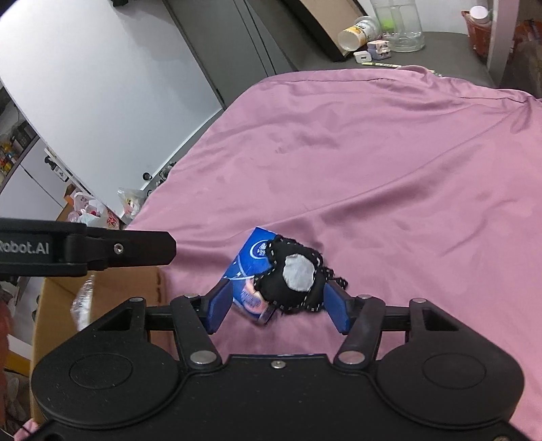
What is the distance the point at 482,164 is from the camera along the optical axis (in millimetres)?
184

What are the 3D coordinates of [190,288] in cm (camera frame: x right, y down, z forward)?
(-9.2, 6.7, 24.6)

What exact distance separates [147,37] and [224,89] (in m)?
0.59

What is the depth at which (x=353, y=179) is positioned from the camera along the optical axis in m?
0.24

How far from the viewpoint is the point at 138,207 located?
108.2cm

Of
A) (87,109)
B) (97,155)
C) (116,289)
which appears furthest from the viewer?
(97,155)

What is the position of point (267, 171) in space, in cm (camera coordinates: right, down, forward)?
(-1.3, -6.2, 29.7)

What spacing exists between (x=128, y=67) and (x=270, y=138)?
3.893ft

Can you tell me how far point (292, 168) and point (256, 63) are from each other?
3.594 feet

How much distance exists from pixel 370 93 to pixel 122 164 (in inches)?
49.10

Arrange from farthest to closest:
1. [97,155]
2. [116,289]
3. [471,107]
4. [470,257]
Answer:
1. [97,155]
2. [471,107]
3. [116,289]
4. [470,257]

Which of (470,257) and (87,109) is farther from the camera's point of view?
(87,109)

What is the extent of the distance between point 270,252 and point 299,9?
60.5cm

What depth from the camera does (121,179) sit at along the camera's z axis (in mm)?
1134

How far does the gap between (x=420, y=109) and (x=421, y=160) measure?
0.10 meters

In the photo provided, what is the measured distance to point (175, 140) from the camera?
1.33m

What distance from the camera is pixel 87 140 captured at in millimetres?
912

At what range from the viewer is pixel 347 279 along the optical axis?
192 mm

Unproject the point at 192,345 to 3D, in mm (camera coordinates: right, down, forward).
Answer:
(-23, 33, 61)

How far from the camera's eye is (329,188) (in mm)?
249

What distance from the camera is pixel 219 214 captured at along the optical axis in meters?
0.29

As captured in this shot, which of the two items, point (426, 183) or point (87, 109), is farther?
point (87, 109)

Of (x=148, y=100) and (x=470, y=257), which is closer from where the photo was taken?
(x=470, y=257)
